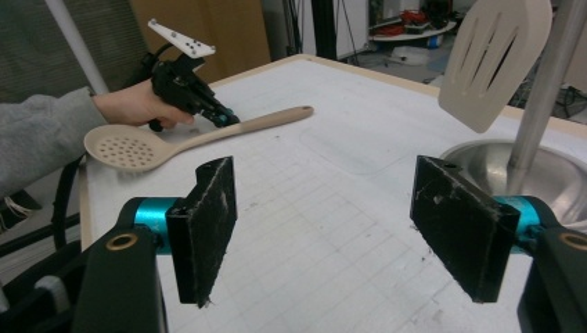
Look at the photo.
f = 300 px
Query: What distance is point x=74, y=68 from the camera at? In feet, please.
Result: Approximately 8 feet.
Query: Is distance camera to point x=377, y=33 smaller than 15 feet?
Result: Yep.
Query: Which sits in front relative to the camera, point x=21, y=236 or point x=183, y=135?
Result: Point x=183, y=135.
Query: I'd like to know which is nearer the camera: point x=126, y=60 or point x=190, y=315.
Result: Point x=190, y=315.
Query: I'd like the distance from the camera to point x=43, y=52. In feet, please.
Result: Approximately 7 feet.
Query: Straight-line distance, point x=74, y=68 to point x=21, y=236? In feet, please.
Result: Approximately 5 feet.
